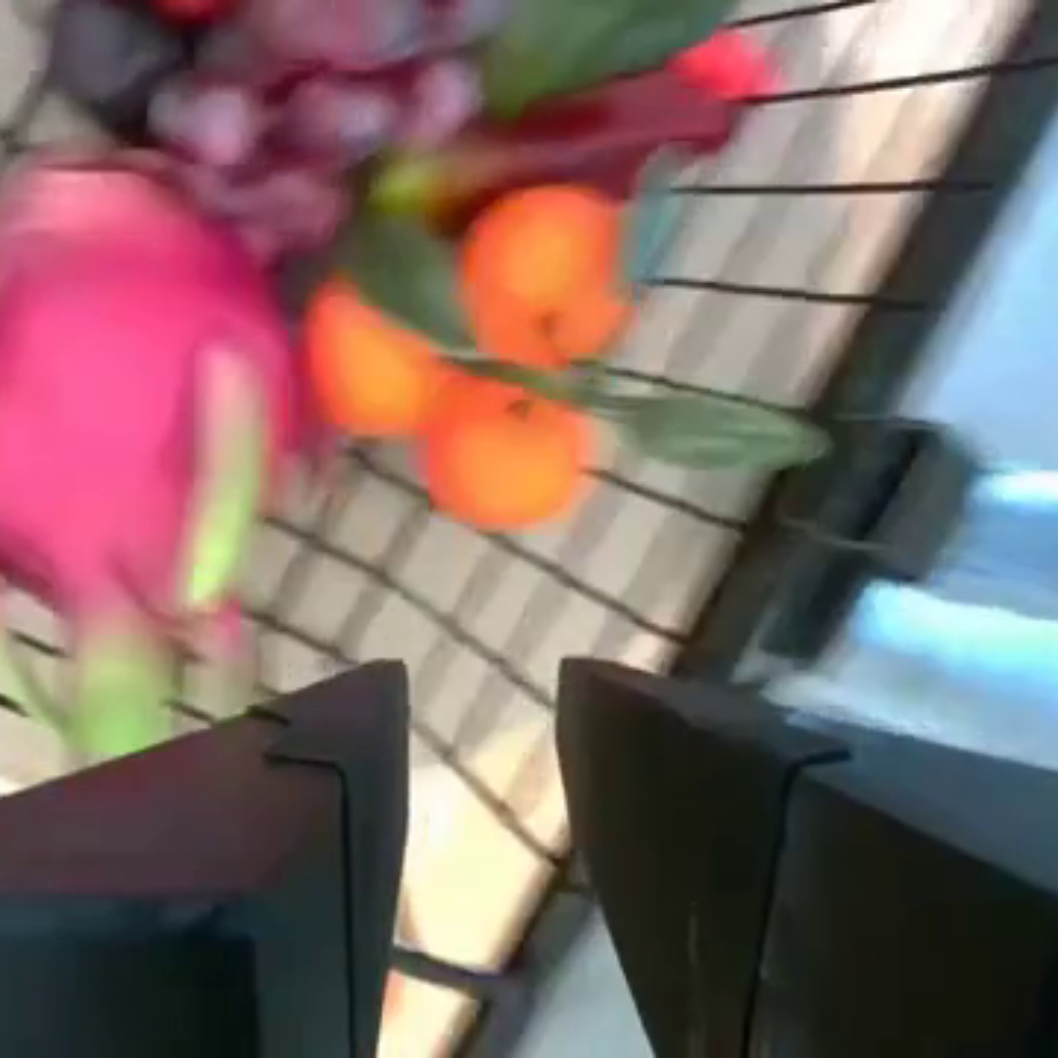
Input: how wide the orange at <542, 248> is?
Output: 3.7cm
